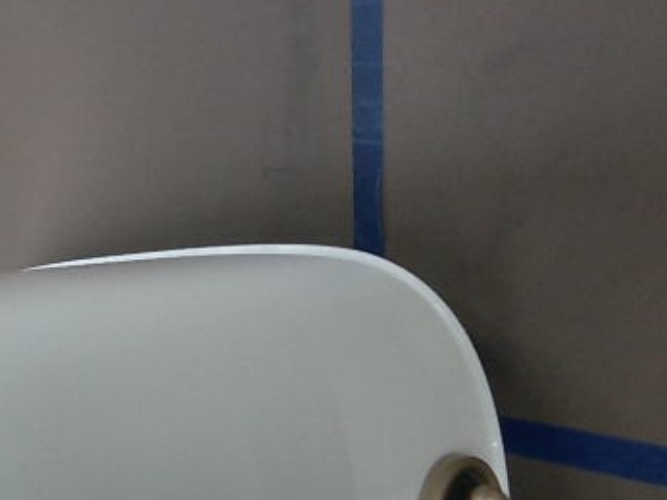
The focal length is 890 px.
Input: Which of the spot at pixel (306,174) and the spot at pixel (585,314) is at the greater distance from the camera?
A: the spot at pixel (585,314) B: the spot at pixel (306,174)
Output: B
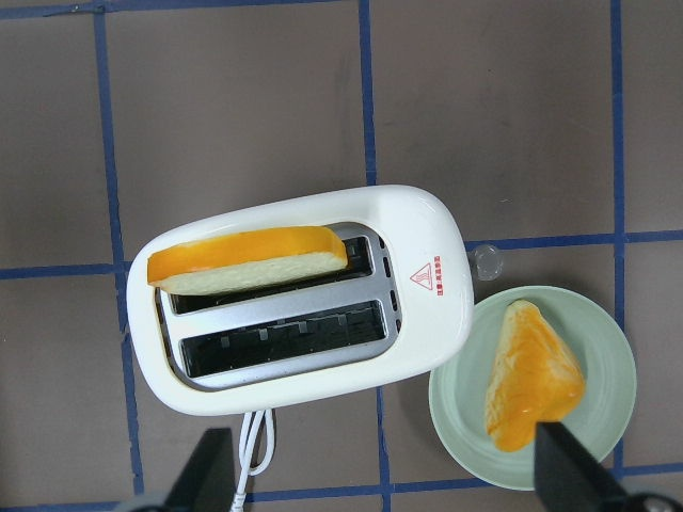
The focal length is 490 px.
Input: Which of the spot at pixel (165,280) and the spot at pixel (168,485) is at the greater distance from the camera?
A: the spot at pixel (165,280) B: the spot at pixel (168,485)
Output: B
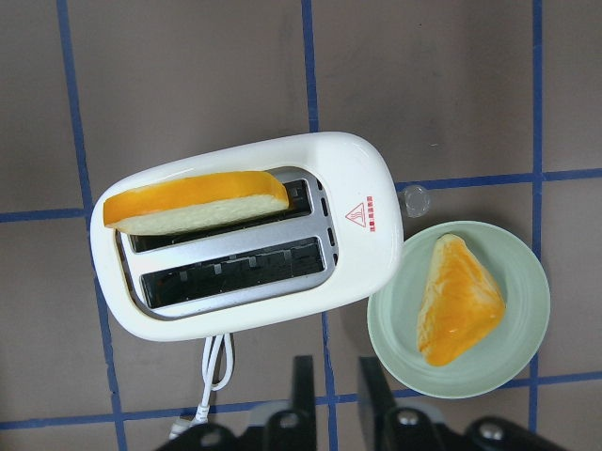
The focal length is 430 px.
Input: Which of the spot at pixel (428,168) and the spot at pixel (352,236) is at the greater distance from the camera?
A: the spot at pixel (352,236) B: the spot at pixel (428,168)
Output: B
